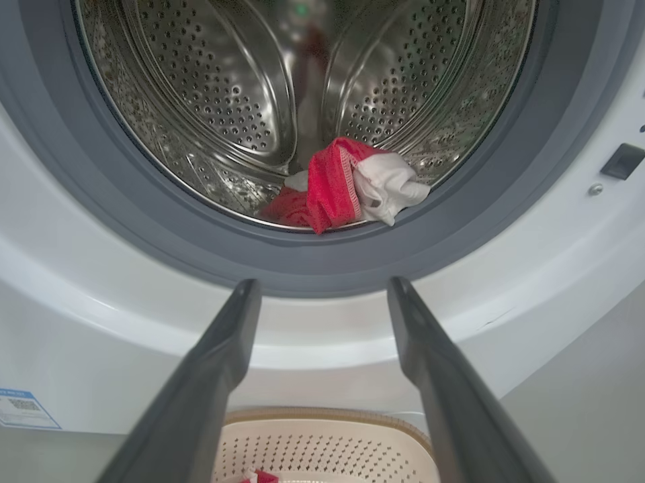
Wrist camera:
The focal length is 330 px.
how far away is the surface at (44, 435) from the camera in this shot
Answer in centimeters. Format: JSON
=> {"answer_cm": 40.8}
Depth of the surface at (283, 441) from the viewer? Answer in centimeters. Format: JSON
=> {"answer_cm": 39.3}
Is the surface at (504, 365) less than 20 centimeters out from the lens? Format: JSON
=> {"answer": false}
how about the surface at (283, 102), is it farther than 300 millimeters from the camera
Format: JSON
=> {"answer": true}
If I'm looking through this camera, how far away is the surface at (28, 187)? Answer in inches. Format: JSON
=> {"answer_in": 7.9}
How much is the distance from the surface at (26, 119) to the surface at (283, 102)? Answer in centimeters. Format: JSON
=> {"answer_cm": 40.1}
